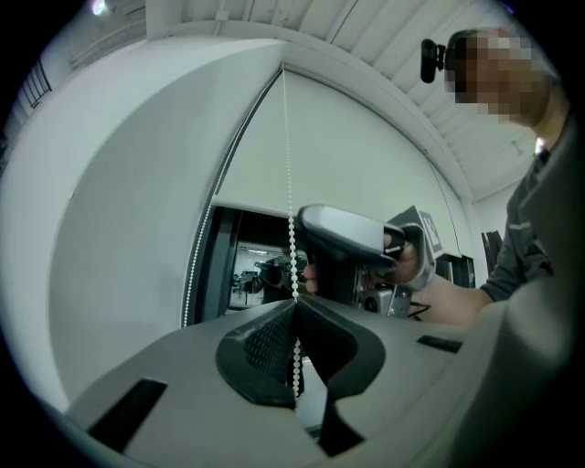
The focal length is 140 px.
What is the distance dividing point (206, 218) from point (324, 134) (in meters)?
0.474

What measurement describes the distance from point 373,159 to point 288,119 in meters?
0.373

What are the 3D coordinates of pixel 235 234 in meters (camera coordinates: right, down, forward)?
(-0.138, 0.006, 0.314)

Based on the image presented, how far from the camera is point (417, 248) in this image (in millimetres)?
119

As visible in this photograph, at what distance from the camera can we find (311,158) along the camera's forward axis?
0.364 meters

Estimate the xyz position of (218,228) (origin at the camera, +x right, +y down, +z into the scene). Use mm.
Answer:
(-174, -7, 299)

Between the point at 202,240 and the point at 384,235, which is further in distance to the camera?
the point at 202,240

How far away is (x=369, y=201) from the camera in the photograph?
0.385m

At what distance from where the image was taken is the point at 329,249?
134 millimetres

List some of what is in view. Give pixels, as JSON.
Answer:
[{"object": "beads", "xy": [289, 184]}]

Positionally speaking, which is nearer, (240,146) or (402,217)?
(402,217)

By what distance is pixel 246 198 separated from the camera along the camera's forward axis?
269mm

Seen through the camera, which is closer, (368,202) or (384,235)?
(384,235)

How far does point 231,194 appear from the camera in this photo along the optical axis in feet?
0.859

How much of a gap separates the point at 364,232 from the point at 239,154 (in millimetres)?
328

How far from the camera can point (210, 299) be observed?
0.251m

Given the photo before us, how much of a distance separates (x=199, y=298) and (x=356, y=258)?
0.966 ft

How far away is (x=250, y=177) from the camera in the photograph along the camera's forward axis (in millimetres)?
287
